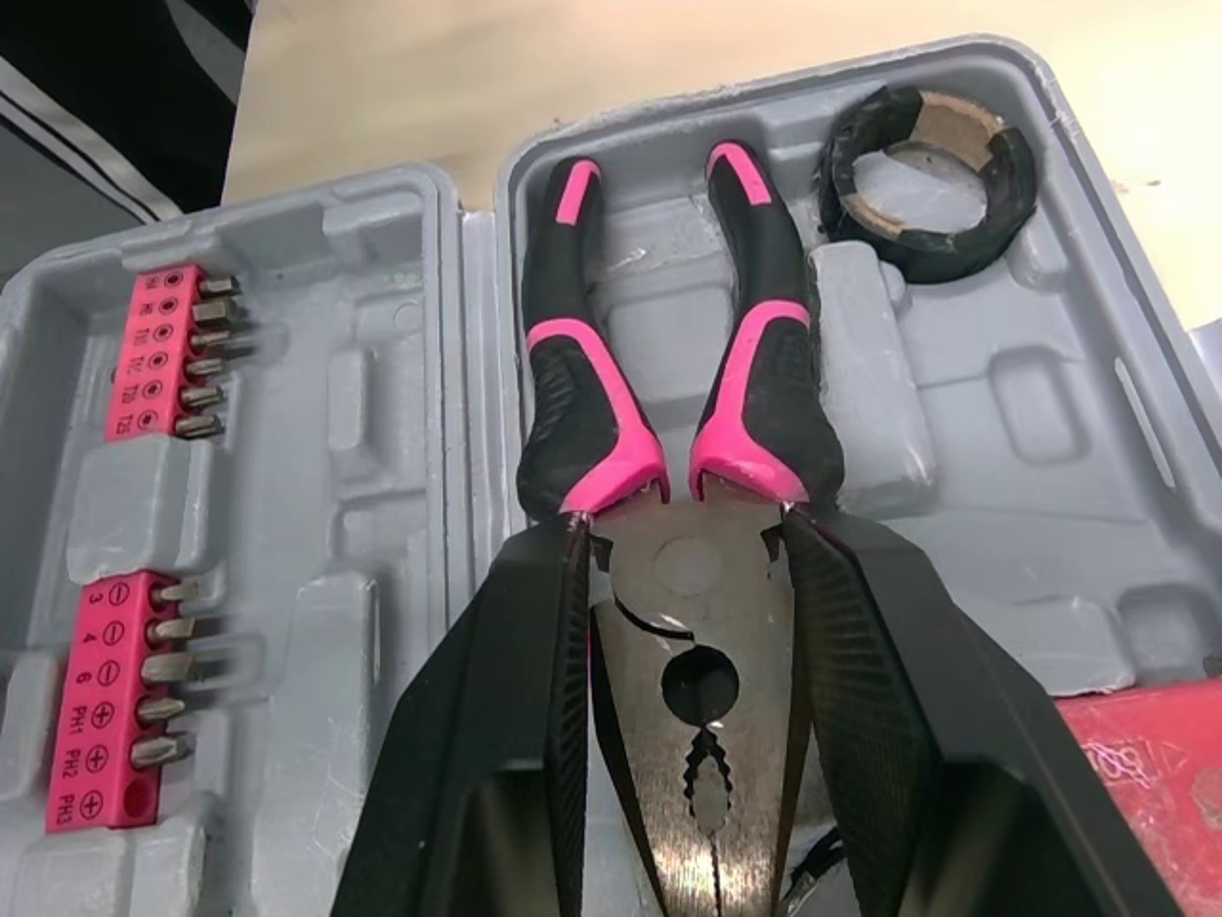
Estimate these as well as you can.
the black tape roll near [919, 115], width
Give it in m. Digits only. 0.044
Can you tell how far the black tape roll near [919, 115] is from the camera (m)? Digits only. 0.162
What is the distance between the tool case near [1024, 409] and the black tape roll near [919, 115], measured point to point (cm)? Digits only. 7.0
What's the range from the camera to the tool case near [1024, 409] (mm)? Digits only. 140
